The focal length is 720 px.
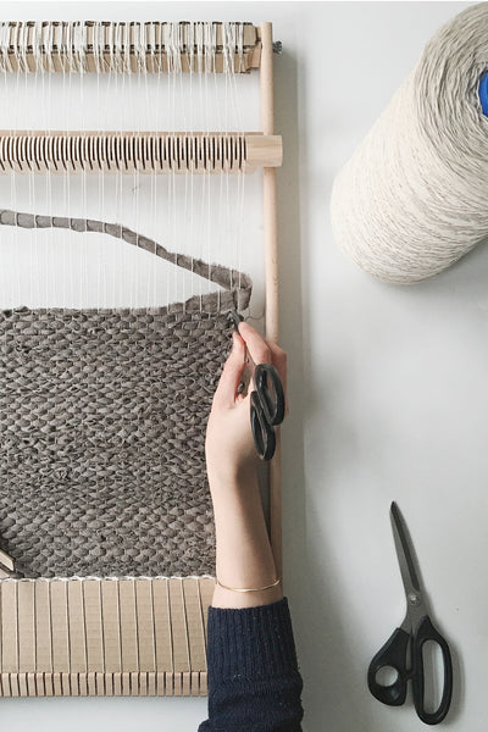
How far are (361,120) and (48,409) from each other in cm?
62

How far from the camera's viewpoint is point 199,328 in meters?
1.00

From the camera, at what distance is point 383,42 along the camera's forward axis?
1.07m

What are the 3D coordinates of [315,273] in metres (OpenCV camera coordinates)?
(0.11, -0.14, 1.06)

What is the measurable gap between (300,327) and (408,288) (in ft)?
0.56

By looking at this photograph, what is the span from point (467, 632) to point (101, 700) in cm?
54

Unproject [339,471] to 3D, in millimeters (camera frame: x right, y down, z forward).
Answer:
(141, 156, 1056)

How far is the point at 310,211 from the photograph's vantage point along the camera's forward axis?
1062 millimetres

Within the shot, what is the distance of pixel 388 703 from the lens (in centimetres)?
102

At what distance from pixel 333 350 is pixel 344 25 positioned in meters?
0.49

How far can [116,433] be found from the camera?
100cm

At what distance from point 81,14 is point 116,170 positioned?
28 centimetres

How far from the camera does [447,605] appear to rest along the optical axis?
105cm

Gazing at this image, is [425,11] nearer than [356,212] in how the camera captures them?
No

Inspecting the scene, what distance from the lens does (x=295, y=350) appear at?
1.06 m

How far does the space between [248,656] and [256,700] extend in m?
0.05

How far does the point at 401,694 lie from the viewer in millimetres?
1014

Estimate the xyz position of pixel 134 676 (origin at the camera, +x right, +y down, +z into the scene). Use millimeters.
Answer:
(-151, 429, 989)

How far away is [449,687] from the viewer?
3.34 ft
